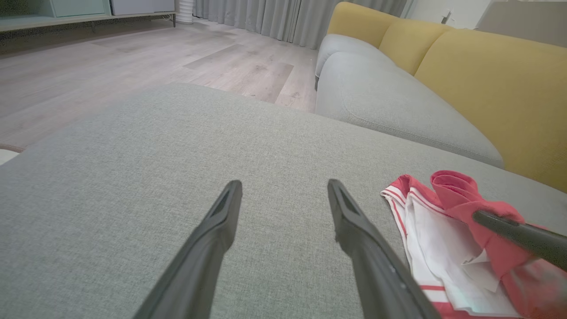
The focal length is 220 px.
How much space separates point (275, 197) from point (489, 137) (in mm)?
937

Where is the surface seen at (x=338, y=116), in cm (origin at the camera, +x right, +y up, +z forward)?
(16.9, 16.1, 65.9)

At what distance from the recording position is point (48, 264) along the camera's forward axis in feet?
0.504

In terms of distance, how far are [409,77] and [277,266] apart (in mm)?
1326

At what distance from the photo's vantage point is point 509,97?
0.725 m

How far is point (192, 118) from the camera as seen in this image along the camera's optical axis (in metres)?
0.337

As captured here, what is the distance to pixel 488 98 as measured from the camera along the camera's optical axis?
812 millimetres

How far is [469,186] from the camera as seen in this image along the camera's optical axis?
0.221 m

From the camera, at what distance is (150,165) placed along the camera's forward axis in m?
0.242

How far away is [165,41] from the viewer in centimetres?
192.2

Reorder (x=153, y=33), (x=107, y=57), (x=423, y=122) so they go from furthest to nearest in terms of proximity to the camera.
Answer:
(x=153, y=33) > (x=107, y=57) > (x=423, y=122)

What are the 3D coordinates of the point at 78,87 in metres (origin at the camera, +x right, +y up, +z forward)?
(-1.015, 0.403, 1.022)

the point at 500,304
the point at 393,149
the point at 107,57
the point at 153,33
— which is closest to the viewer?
the point at 500,304

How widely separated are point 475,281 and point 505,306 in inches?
1.02

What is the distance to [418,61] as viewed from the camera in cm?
145.3

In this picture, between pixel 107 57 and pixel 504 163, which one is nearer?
pixel 504 163

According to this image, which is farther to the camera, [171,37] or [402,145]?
[171,37]

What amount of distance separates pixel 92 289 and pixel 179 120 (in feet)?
0.781

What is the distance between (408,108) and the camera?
680 mm

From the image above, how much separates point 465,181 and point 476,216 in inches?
2.04

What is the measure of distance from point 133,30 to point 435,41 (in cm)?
253.6

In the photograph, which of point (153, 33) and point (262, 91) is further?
point (153, 33)

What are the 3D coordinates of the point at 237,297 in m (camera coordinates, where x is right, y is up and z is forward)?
(-0.036, -0.099, 0.165)
